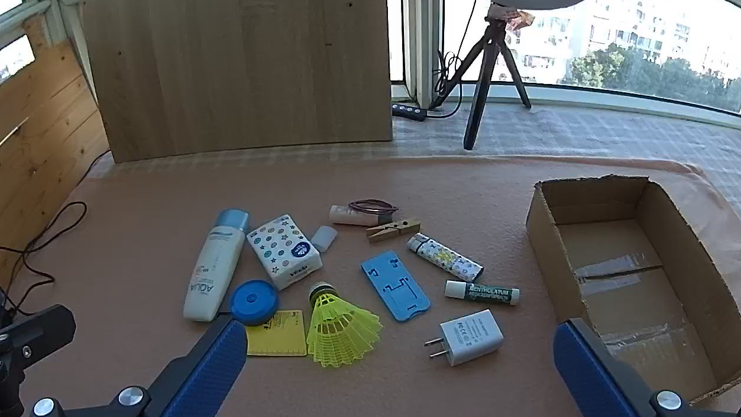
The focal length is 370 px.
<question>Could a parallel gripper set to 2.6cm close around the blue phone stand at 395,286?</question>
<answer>no</answer>
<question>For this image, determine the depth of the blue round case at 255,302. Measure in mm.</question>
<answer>I'd say 326mm.</answer>
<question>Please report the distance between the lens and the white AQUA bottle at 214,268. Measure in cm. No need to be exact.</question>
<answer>Its depth is about 34cm.</answer>
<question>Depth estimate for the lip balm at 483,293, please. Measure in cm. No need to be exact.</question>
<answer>Close to 33cm.</answer>
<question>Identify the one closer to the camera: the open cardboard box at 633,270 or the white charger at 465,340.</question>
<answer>The white charger is closest.</answer>
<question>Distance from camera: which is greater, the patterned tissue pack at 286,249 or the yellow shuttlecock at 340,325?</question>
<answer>The patterned tissue pack sits farther back.</answer>
